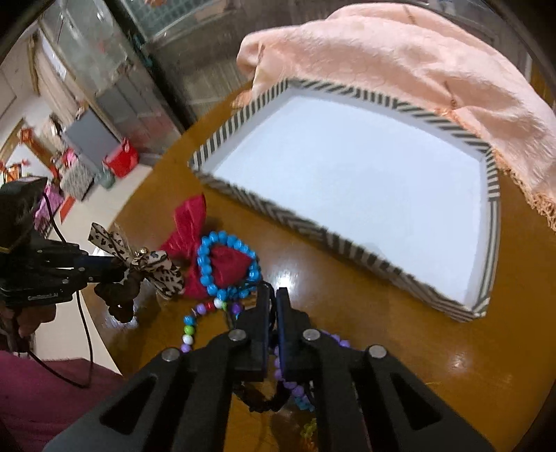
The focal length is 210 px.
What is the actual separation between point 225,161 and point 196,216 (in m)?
0.11

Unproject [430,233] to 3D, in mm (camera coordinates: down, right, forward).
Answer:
(-4, 150, 156)

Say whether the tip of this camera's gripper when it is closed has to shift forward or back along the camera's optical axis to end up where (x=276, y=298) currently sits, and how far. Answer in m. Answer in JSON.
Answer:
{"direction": "back", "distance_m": 0.019}

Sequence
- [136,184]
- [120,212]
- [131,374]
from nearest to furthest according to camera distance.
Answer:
[131,374], [120,212], [136,184]

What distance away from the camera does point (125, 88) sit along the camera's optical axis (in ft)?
3.44

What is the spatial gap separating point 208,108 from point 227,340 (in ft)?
4.16

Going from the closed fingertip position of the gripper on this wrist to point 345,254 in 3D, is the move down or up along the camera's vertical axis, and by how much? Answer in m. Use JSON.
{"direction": "up", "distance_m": 0.023}

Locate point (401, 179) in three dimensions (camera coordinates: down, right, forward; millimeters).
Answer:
(-62, 141, 188)

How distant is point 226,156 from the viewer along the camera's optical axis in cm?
26.9

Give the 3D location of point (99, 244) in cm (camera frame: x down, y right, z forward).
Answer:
(0.7, -18.7, 18.0)

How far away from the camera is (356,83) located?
28.5cm

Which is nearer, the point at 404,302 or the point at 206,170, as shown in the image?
the point at 404,302

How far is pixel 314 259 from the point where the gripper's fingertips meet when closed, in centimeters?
6.7

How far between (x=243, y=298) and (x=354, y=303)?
0.303 ft

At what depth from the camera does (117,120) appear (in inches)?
66.81

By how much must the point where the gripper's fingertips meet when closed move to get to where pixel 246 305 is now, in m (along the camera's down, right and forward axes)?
(0.022, -0.020, 0.049)

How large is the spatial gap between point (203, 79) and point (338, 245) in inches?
43.72

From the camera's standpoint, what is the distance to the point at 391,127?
0.730 ft

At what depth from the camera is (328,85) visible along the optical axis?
0.25m

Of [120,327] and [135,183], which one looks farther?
[135,183]

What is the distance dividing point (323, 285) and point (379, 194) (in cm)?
10.6

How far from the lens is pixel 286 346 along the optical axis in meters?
0.07

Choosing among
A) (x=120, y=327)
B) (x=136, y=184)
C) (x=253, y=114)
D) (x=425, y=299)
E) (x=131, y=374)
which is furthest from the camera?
(x=136, y=184)

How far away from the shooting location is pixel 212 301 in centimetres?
18.7

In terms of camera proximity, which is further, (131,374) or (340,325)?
(131,374)

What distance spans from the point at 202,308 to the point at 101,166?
3.06 m

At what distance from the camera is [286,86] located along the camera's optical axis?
0.28 metres
